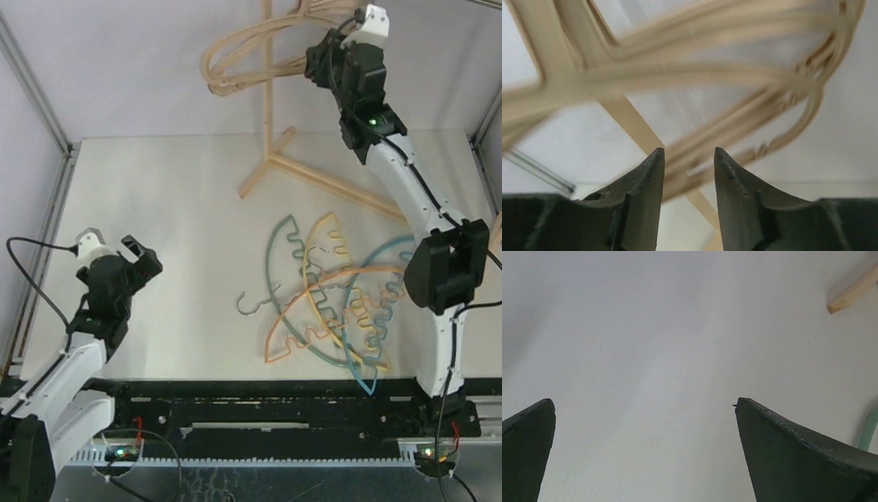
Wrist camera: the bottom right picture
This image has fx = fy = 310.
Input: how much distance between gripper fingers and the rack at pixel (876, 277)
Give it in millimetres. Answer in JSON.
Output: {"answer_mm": 435}
